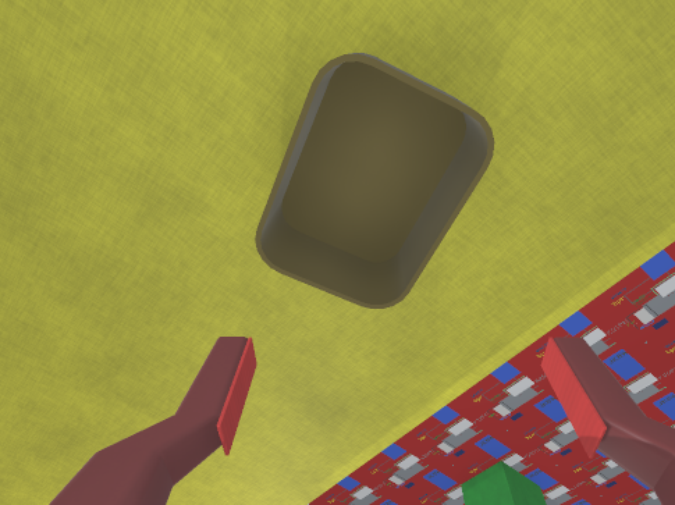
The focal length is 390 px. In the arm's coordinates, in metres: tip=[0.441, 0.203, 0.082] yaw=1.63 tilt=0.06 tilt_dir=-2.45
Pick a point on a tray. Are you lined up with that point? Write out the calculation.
Tray: pixel (370, 181)
Going straight down, the gripper lands at: (388, 202)
Offset right in the picture ≈ -0.010 m
Offset up in the picture ≈ 0.013 m
Picture right, in the arm's axes = (cos(yaw), sin(yaw)) = (cos(1.63), sin(1.63)) = (-0.059, 0.998)
Picture up, in the arm's axes = (-sin(yaw), cos(yaw)) = (-0.998, -0.059)
Move = offset right * picture right + offset up * picture up = -0.010 * (-0.059, 0.998) + 0.013 * (-0.998, -0.059) = (-0.012, -0.011) m
New position = tip + move = (0.441, 0.203) + (-0.012, -0.011) = (0.429, 0.192) m
Distance to move = sqrt((-0.012)^2 + (-0.011)^2) = 0.016 m
Lined up (within 0.02 m)? 0.016 < 0.02, so yes
